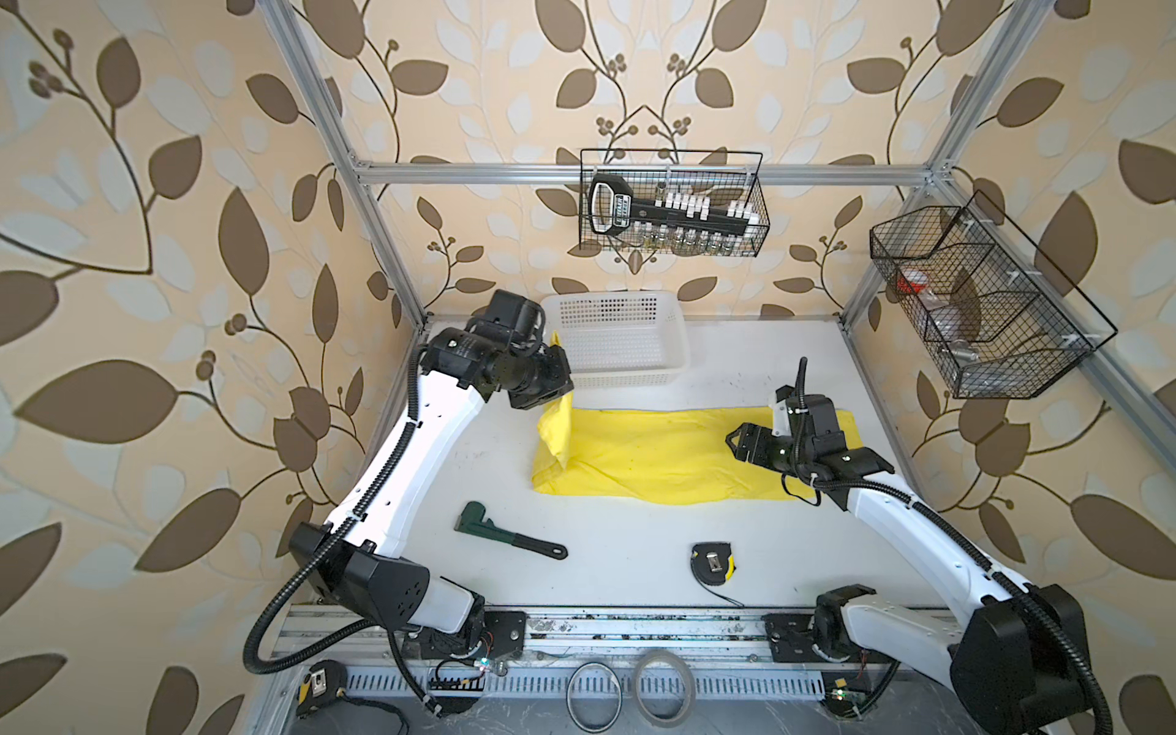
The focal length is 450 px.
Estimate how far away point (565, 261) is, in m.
1.125
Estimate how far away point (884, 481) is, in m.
0.561
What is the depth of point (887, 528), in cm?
53.1
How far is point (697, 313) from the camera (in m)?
1.235
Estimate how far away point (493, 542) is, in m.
0.854
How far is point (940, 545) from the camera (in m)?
0.475
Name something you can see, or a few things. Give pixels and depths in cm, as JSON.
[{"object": "side black wire basket", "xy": [969, 283], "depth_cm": 81.7}, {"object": "red capped item in basket", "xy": [911, 280], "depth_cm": 82.4}, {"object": "black yellow tape measure", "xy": [713, 564], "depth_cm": 80.4}, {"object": "green pipe wrench", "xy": [473, 519], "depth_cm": 86.7}]
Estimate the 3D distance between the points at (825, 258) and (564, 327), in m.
0.677
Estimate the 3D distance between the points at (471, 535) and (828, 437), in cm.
65.6
